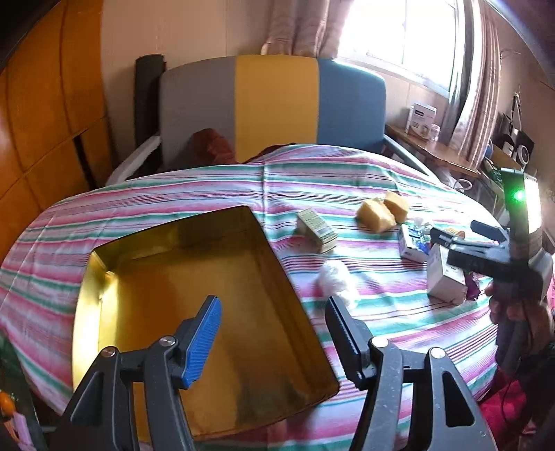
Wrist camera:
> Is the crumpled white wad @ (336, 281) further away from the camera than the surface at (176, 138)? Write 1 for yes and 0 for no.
0
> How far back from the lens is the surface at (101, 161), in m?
0.903
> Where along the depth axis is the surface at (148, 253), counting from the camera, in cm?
30.5
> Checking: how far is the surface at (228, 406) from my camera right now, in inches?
6.7
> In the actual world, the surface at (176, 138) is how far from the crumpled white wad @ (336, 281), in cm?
97.8
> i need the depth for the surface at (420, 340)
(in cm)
21.7
